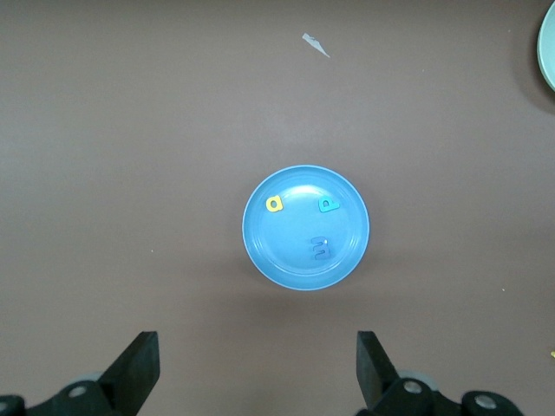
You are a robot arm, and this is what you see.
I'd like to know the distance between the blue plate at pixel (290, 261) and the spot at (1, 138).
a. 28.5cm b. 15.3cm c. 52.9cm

c. 52.9cm

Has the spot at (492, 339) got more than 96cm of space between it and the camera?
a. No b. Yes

a. No

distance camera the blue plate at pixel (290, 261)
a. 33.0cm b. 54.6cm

b. 54.6cm

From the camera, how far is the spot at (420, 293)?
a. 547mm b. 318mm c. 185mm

a. 547mm

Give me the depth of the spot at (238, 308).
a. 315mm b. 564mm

b. 564mm

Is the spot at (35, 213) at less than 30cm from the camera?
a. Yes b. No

b. No

